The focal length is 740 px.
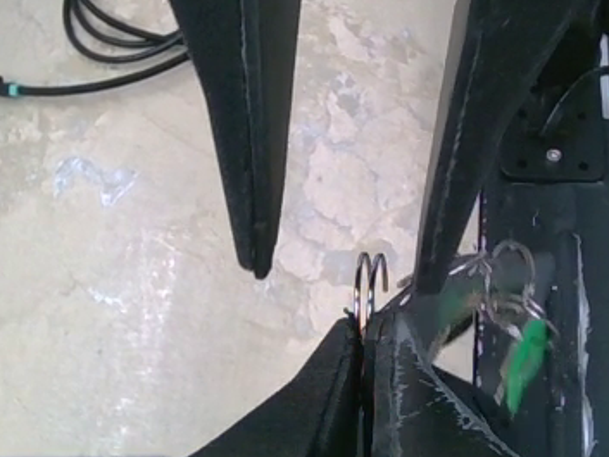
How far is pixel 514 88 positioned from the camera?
0.337ft

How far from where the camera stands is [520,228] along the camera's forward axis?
0.460 metres

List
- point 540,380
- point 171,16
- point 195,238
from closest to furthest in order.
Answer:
1. point 540,380
2. point 195,238
3. point 171,16

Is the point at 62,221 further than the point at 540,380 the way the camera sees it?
Yes

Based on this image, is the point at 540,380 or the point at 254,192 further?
the point at 540,380

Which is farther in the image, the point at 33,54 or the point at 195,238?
the point at 33,54

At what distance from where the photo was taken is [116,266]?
497 mm

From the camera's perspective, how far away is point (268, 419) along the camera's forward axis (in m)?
0.096

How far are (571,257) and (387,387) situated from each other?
0.370 meters

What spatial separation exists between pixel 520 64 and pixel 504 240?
373 mm

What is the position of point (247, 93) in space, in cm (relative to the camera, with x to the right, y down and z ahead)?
(-0.8, -2.0, 11.1)

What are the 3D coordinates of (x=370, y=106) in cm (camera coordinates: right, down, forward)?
(4.8, -8.8, 52.6)

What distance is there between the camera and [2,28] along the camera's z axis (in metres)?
0.607

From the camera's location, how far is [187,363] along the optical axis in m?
0.460

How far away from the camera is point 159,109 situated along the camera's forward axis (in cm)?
54.9

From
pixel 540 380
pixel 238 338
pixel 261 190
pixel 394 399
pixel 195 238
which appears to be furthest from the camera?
pixel 195 238

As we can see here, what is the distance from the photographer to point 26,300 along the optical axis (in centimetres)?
49.5

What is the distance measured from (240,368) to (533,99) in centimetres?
26.0

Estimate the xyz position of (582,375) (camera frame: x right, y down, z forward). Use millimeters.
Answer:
(160, 85, 412)

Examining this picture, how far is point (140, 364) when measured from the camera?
18.27 inches

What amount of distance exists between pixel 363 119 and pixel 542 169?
0.130 m

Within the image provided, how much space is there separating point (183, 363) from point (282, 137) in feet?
1.145

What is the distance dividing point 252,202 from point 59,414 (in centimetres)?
37.5
